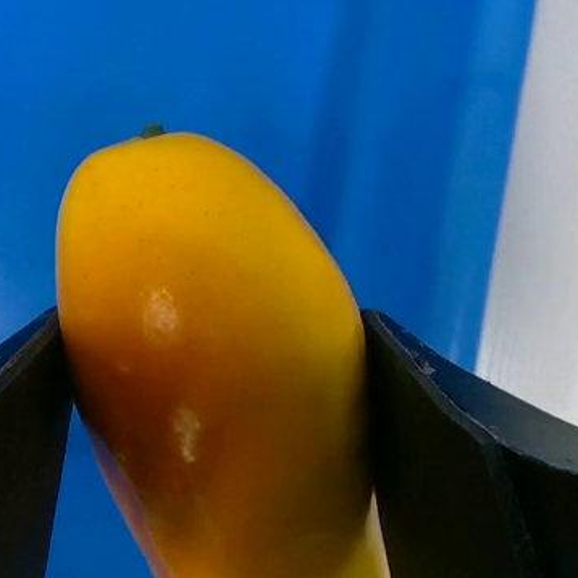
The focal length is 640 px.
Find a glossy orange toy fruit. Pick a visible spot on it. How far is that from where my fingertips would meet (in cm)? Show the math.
Where the fingertips would meet: at (219, 322), depth ≈ 14.9 cm
Glossy orange toy fruit: at (212, 320), depth ≈ 10.9 cm
Forward = object depth − fingertip depth = 10.9 − 14.9 = -4.0 cm
Right of the fingertips ≈ 0.0 cm
Down from the fingertips ≈ -0.6 cm
Straight-line distance = √(forward² + right² + down²) = √((-4.0)² + 0.0² + (-0.6)²) = 4.0 cm
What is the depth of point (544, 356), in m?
0.278
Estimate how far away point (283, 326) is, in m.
0.111
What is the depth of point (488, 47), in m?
0.168
